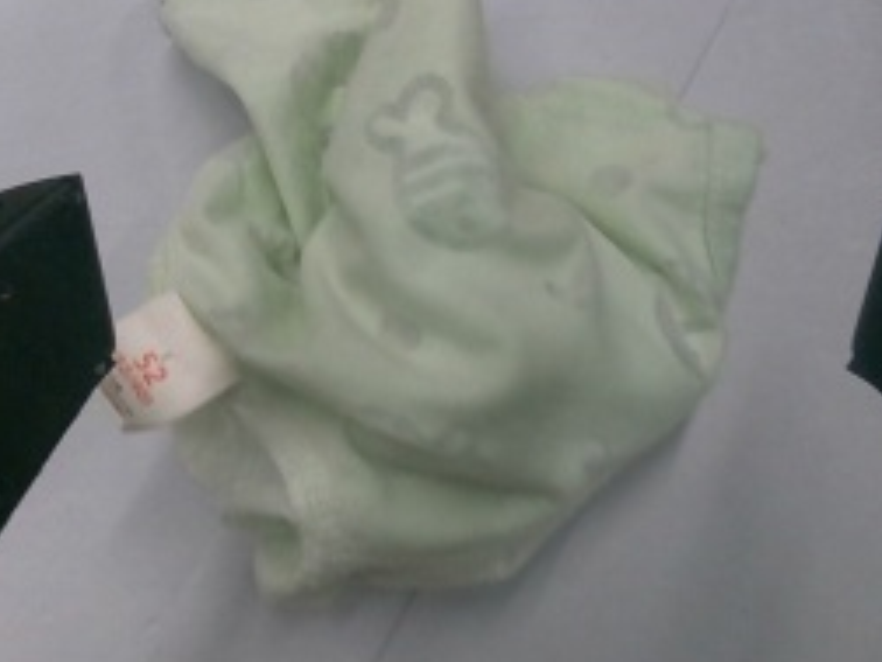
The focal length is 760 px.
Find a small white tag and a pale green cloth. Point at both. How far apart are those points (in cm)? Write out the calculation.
Small white tag: at (176, 369), depth ≈ 13.1 cm
Pale green cloth: at (449, 250), depth ≈ 12.9 cm
Gap in the image plane ≈ 5.1 cm
Depth gap = 13.1 − 12.9 = 0.2 cm
Total distance = √(gap in the image plane² + depth gap²) = √(5.1² + 0.2²) = 5.1 cm
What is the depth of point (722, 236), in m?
0.159
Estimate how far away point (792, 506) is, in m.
0.168
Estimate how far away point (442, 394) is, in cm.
12.2
